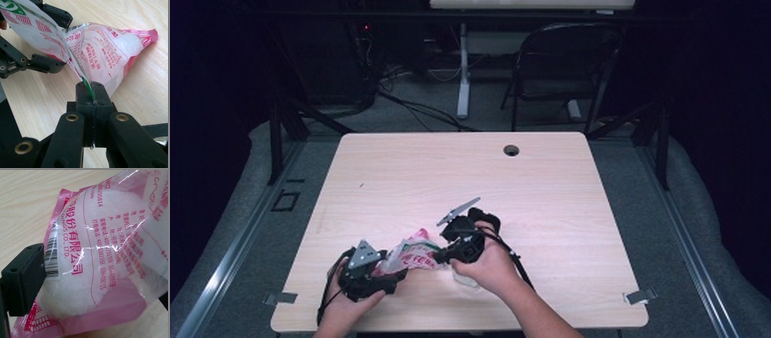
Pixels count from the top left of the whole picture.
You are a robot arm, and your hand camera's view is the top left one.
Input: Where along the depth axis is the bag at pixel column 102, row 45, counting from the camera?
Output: Roughly 6.9 inches from the viewpoint.
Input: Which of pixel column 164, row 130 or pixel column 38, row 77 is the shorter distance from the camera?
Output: Pixel column 164, row 130, it seems.
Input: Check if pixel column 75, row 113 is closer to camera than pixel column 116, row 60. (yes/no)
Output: Yes
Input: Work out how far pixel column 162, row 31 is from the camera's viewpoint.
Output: Maybe 8.3 inches.
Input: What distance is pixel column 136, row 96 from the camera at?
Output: 7.6 inches from the camera.
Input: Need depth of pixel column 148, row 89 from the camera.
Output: Somewhere near 7.5 inches.
